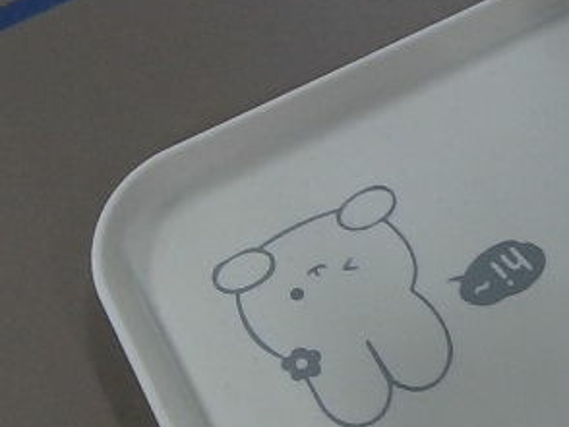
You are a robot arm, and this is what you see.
Identify the one closer to the camera: point (449, 400) or point (53, 169).
[1] point (53, 169)
[2] point (449, 400)
[2] point (449, 400)
quick q: point (179, 364) under 100 millimetres from the cam?
[1] No
[2] Yes
[1] No
Between point (329, 194) and point (339, 371), how far is it?
[1] 105 millimetres
[2] 16 millimetres
[3] 30 millimetres
[4] 56 millimetres
[4] 56 millimetres
